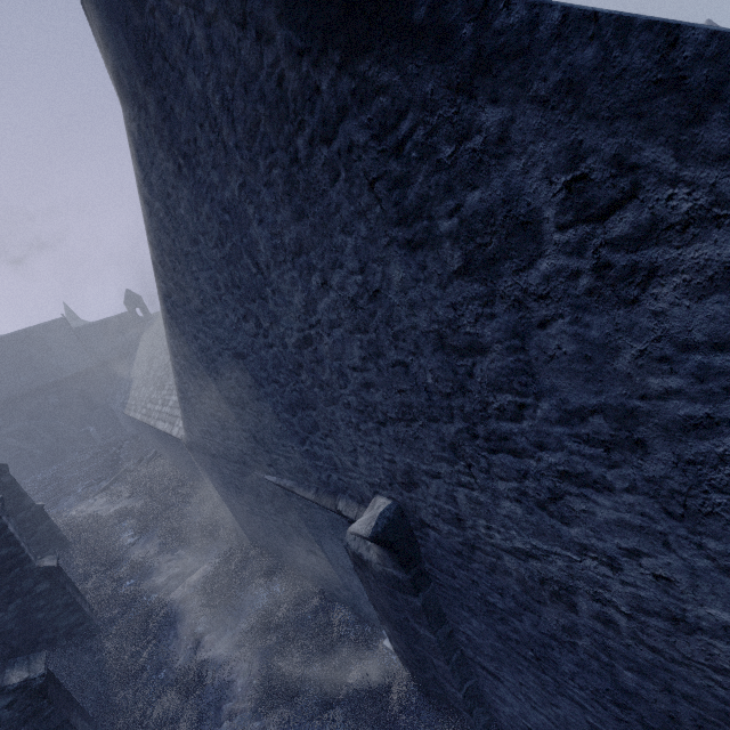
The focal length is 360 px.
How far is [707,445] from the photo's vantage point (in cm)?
140

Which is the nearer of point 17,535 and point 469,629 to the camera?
point 469,629

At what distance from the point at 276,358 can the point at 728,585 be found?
154 inches

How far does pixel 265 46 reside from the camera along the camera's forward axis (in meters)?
2.24

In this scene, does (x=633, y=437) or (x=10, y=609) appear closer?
(x=633, y=437)

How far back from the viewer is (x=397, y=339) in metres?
2.51

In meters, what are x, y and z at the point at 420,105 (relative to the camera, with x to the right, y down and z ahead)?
(0.25, -1.19, 1.67)

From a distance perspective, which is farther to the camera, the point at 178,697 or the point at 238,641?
the point at 238,641

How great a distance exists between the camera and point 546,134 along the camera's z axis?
1355 mm

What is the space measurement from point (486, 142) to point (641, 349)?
1049mm

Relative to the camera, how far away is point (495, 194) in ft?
5.22

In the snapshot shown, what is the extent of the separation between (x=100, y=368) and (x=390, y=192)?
4709 cm

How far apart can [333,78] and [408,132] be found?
0.60m

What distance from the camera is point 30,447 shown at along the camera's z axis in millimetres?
32031

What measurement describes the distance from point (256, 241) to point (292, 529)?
5.40 metres

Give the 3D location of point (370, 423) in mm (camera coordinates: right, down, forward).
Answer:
(47, 534, 3318)

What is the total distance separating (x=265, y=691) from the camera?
552 cm

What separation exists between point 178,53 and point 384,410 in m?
3.42

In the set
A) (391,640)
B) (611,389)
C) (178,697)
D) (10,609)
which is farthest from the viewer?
(10,609)

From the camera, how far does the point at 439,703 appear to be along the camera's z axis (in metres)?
4.59

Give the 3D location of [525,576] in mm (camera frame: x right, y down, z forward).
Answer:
(1149, 1517, 2617)

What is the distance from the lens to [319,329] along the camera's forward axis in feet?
10.7

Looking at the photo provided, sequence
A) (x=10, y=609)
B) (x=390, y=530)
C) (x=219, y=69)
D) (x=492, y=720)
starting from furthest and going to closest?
(x=10, y=609)
(x=492, y=720)
(x=390, y=530)
(x=219, y=69)
